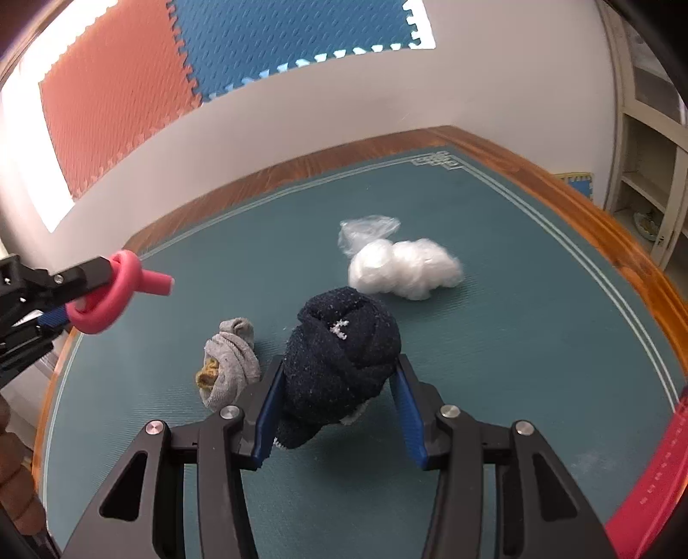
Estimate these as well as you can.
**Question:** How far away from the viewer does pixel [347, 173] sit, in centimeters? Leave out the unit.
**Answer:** 40.5

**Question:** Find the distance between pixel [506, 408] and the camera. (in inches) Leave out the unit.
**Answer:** 4.7

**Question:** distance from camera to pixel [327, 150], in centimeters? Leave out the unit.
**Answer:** 55.8

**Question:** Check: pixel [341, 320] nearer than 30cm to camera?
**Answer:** yes

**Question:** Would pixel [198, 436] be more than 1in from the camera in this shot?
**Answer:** yes

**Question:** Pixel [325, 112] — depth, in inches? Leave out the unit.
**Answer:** 20.4

